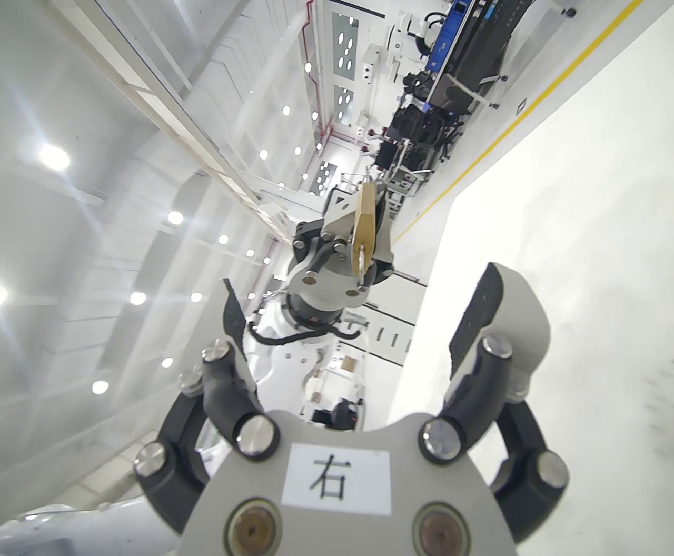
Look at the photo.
- Can you measure the padlock located at (366,220) to the surface at (126,26), in inches? Format: JSON
- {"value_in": 178.4}
- How far are the surface at (548,427) and the surface at (561,510) from each other, in inches? Format: JSON
- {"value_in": 2.3}
- Is the padlock located at (366,220) or is the surface at (602,348) the farther one from the camera? Format: JSON
- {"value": "surface at (602,348)"}
- What's the additional depth of the surface at (417,95) compared with the surface at (548,427), in inches? Format: JSON
- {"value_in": 148.1}
- Find the distance between the surface at (126,26) and the camera. Answer in inches. Format: JSON
- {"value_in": 103.1}
- Say how far the surface at (122,343) is from the surface at (602,348). Answer in inches. Format: JSON
- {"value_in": 219.0}
- What distance separates the surface at (122,343) from the camera, in inches? Format: JSON
- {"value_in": 154.9}
